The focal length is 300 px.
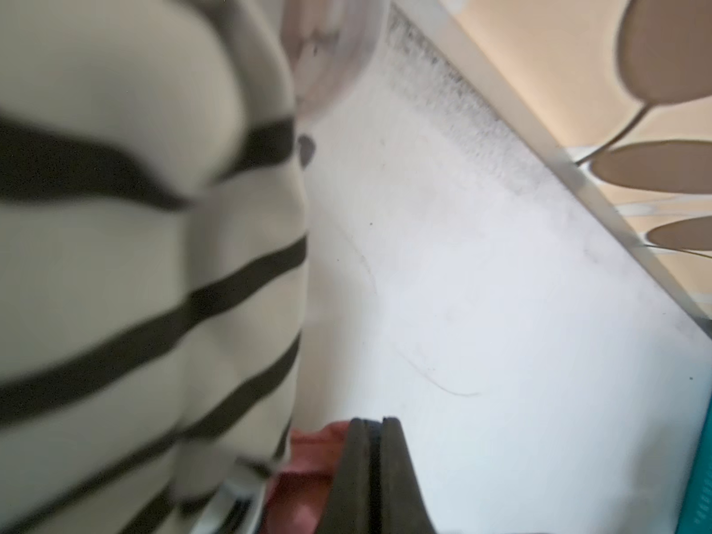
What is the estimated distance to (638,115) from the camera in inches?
6.62

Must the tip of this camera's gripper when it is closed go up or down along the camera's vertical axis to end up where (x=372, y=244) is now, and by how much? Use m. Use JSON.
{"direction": "up", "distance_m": 0.060}

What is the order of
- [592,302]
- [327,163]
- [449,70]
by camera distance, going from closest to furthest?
1. [327,163]
2. [449,70]
3. [592,302]

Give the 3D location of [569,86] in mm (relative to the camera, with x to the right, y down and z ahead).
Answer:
(129, -101, 170)

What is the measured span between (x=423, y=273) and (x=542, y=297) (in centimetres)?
10.9

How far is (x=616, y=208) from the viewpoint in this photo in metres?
0.260

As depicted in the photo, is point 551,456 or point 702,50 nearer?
point 702,50

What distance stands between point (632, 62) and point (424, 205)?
128 mm

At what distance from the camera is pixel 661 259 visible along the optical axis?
0.313m

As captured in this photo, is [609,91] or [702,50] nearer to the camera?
[702,50]

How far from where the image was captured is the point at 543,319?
0.672 ft

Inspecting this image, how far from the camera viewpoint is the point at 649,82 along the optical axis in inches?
5.84

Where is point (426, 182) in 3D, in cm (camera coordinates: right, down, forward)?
(3.6, -4.0, 14.7)

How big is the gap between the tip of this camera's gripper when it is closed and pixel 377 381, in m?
0.057

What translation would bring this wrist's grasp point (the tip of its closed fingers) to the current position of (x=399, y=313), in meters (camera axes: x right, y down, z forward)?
(0.017, -0.029, 0.056)

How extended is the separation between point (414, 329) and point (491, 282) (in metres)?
0.061

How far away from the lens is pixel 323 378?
13.5cm

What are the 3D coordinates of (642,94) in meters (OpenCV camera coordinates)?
(0.161, -0.091, 0.156)

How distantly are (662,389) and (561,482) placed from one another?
0.649 ft

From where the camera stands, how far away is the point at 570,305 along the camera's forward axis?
8.59 inches

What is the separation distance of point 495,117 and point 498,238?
0.213ft

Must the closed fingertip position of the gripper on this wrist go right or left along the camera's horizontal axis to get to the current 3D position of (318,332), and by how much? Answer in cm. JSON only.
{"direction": "left", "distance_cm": 2.1}

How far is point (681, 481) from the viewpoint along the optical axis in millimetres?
390

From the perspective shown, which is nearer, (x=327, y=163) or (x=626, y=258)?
(x=327, y=163)

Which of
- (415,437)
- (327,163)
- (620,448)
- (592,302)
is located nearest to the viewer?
(327,163)

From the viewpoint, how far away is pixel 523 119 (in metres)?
0.192

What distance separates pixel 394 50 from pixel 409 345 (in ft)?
0.432
